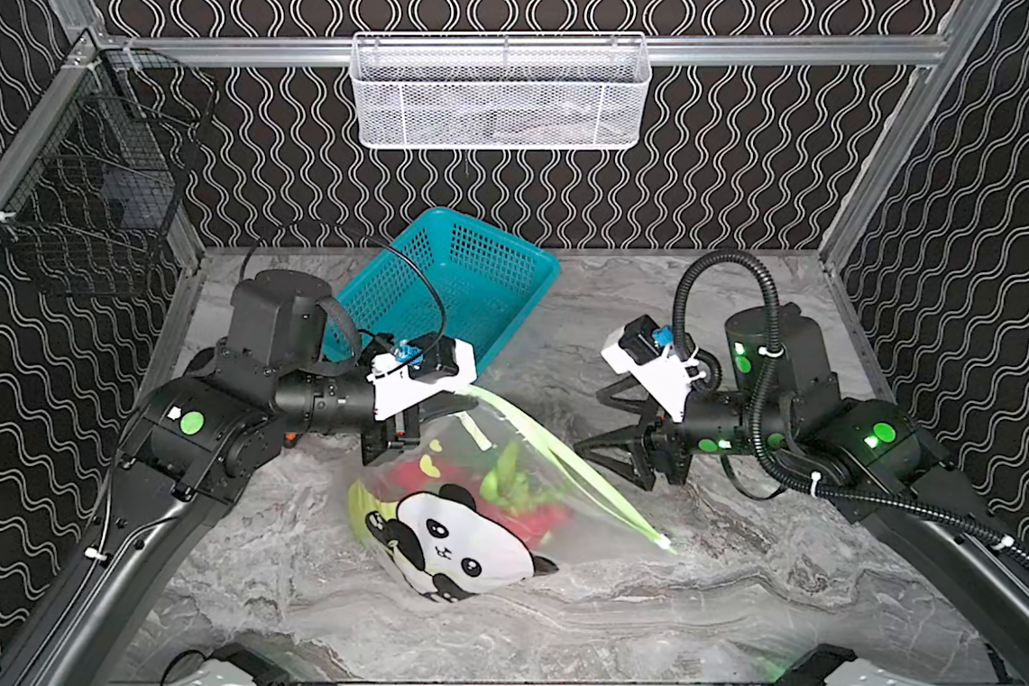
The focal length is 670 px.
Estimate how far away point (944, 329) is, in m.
0.969
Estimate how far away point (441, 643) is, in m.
0.821
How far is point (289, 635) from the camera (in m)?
0.829
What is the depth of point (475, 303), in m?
1.158
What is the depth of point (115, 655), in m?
0.423
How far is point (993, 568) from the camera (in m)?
0.436
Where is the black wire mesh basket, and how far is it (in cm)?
(87, 207), 95.5 cm
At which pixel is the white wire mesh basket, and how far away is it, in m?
(501, 91), 1.043 m
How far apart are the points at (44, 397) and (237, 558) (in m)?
0.322
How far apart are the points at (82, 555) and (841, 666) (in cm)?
67.8
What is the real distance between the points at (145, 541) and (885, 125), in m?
1.160
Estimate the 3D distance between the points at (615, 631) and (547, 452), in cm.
35.1
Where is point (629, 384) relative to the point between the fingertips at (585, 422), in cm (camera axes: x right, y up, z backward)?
4.2, 3.9, 0.6
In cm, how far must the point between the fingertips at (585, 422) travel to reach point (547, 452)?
7.1
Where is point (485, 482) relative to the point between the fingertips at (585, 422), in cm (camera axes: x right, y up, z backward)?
-10.1, -5.7, 1.6
